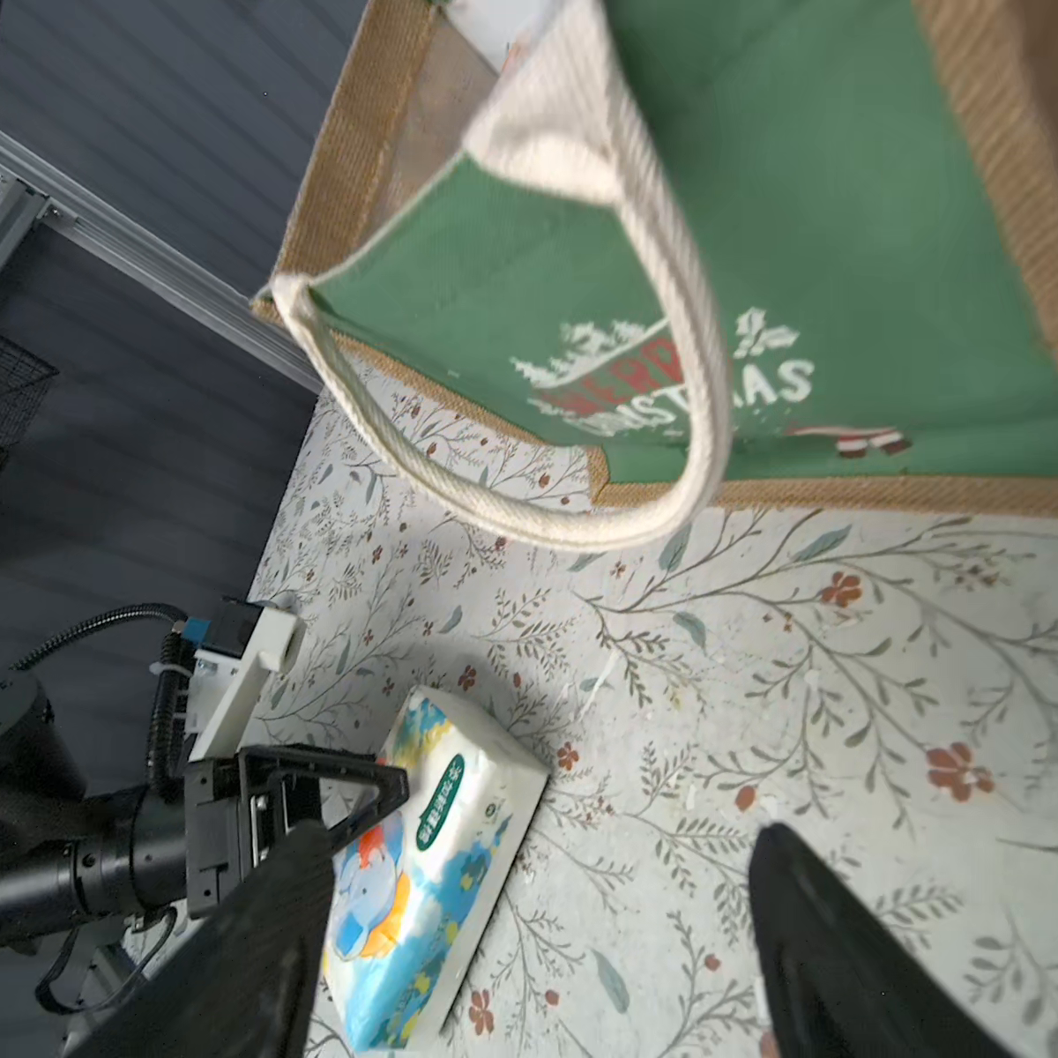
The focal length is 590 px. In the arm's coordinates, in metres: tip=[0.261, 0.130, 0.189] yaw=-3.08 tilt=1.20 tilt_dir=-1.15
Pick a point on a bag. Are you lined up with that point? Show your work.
Bag: pixel (904, 160)
Spot straight below the gripper: (889, 912)
Error right in the image ≈ 0.084 m
Error up in the image ≈ 0.113 m
Image right, in the arm's axes = (cos(yaw), sin(yaw)) = (cos(-3.08), sin(-3.08)) = (-0.998, -0.062)
Image up, in the arm's axes = (-sin(yaw), cos(yaw)) = (0.062, -0.998)
Move = error right × image right + error up × image up = 0.084 × (-0.998, -0.062) + 0.113 × (0.062, -0.998) = (-0.077, -0.118) m
Goal = tip + move = (0.261, 0.130) + (-0.077, -0.118) = (0.184, 0.012) m
Distance to move = √((-0.077)² + (-0.118)²) = 0.141 m
Lined up (within 0.02 m)? 0.141 ≥ 0.02, so no
